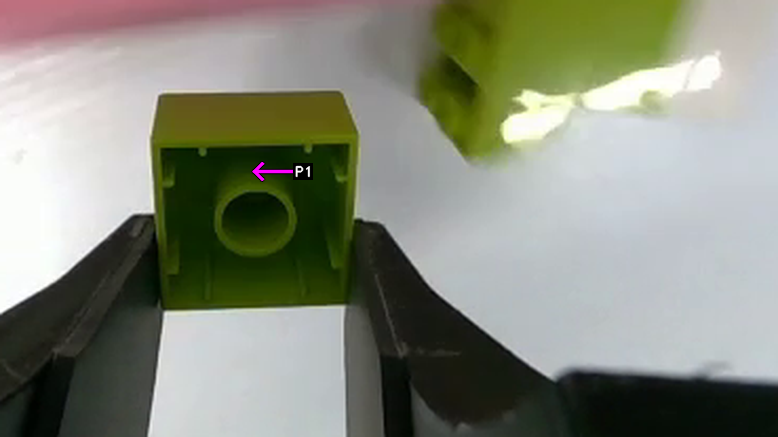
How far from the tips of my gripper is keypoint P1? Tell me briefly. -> The gap between the jaw tips and keypoint P1 is about 0.019 m.
